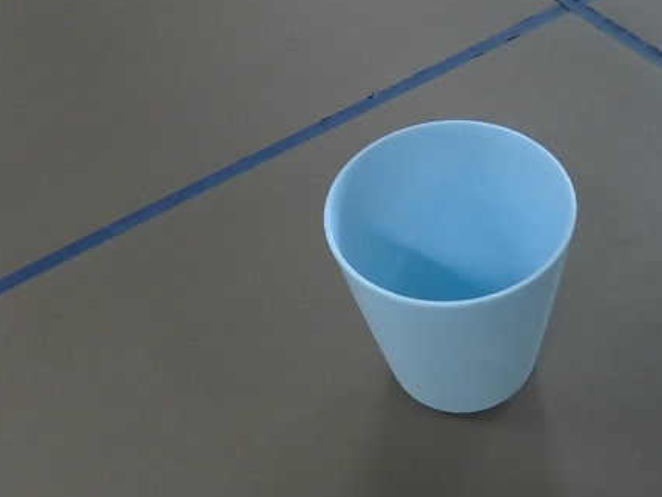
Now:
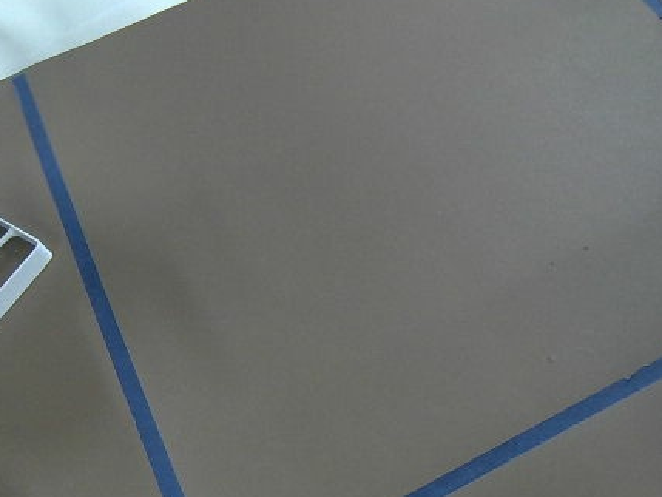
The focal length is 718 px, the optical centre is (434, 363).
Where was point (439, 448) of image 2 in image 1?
[126, 198]
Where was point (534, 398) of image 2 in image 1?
[227, 149]
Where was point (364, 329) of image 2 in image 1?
[71, 121]
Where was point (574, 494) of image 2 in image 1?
[256, 214]
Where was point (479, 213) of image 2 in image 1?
[197, 29]
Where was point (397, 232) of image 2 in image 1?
[117, 51]
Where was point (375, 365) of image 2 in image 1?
[76, 145]
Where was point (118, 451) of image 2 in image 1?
out of view
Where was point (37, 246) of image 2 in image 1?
out of view
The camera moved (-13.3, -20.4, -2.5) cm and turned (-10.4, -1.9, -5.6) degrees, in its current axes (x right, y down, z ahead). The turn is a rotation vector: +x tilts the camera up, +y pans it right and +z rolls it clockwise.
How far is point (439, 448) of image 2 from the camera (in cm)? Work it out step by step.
Match in image 1: (126, 198)
Lens distortion: small
Corrected for the turn = (126, 198) rotated by (10.4, 1.9, 5.6) degrees = (160, 26)
Shift in y = 26 - 448 = -422 px
Pixels from centre = 26 - 363 = -337 px
Depth = (focal length * move down - pixels from centre * move ahead) / shift = (718 * (-20.4) - (-337) * (-2.5)) / (-422) = (-14647.2 - 842.5) / (-422) = -15489.7 / (-422) = 36.7 cm
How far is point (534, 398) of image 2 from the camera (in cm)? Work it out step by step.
Match in image 1: (227, 149)
Lens distortion: small
Corrected for the turn = (227, 149) rotated by (10.4, 1.9, 5.6) degrees = (268, -20)
Shift in y = -20 - 398 = -418 px
Pixels from centre = -20 - 363 = -383 px
Depth = (focal length * move down - pixels from centre * move ahead) / shift = (718 * (-20.4) - (-383) * (-2.5)) / (-418) = (-14647.2 - 957.5) / (-418) = -15604.7 / (-418) = 37.3 cm
